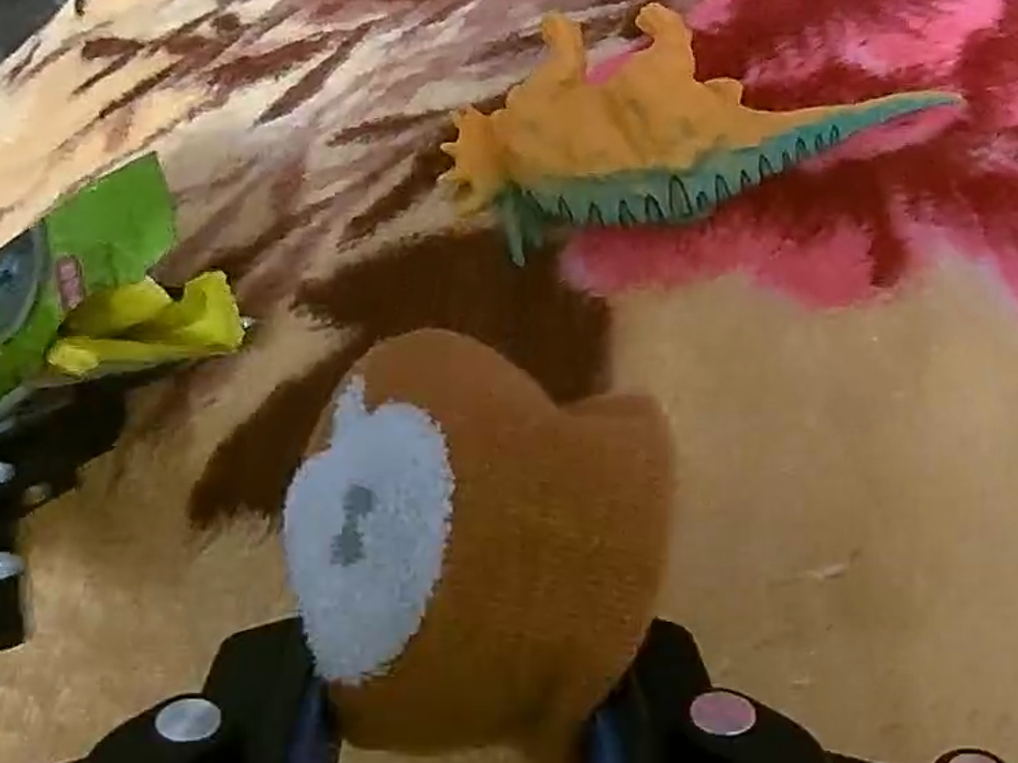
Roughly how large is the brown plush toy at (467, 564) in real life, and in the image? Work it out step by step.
Actual size ~ 4.5 cm
Edges: (401, 754), (532, 378)
Size in pixels = sqrt((532 - 401)**2 + (754 - 378)**2) = 398 px
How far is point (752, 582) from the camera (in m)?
0.13
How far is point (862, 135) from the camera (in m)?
0.18
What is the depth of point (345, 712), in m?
0.09
